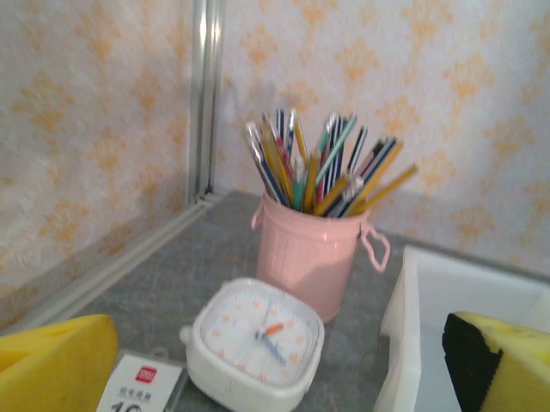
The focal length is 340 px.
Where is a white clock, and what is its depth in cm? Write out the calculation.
Position in the image: (254, 341)
Edge pixels: (198, 315), (310, 382)
Apparent size = √((310 − 198)² + (382 − 315)²) = 131 px
Physical size ≈ 9.0 cm
Depth = focal length × physical size / apparent size = 340 × 9.0 / 131 = 23.4 cm
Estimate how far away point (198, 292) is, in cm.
33.5
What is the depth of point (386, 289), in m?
0.378
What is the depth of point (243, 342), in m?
0.243
